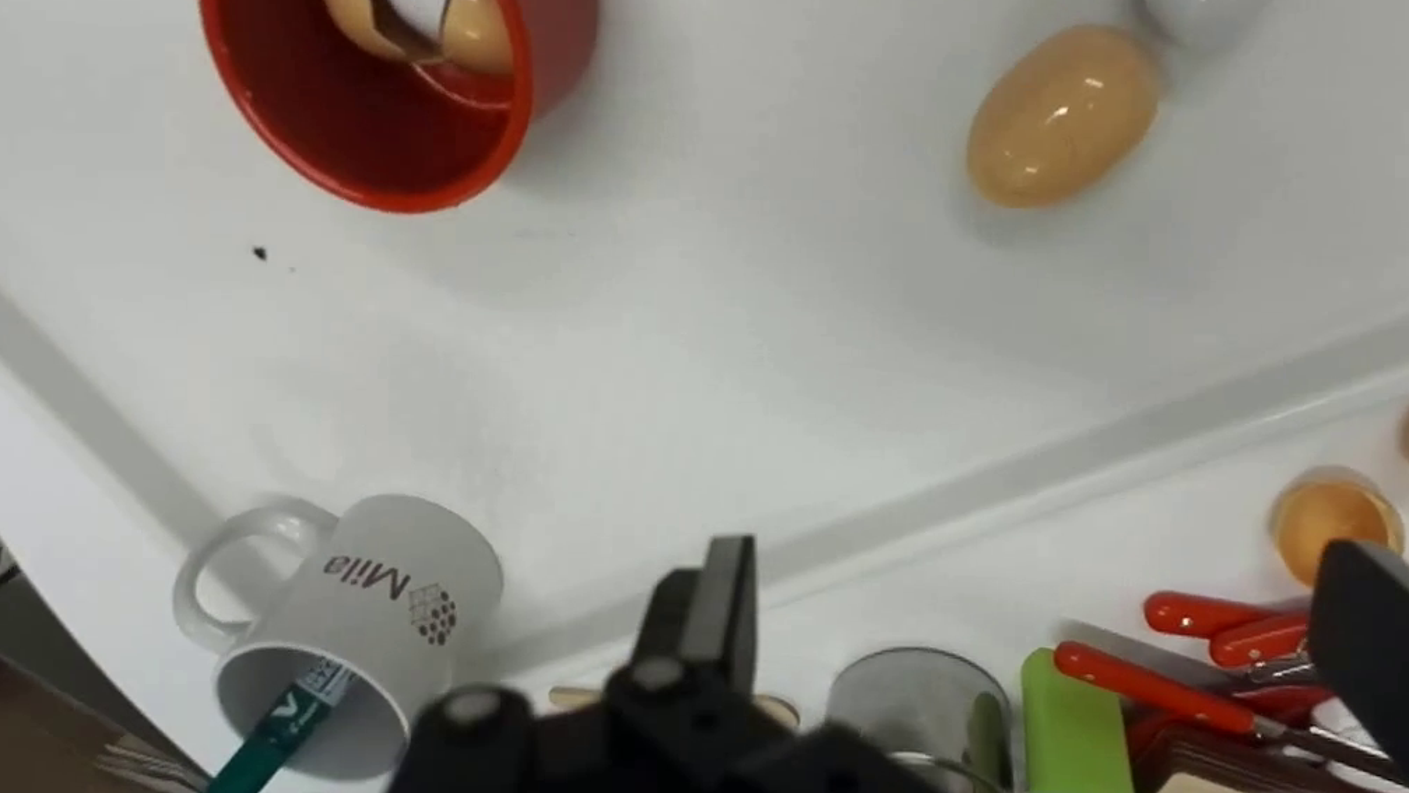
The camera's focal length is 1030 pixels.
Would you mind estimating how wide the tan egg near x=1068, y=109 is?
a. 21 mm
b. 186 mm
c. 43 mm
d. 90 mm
c. 43 mm
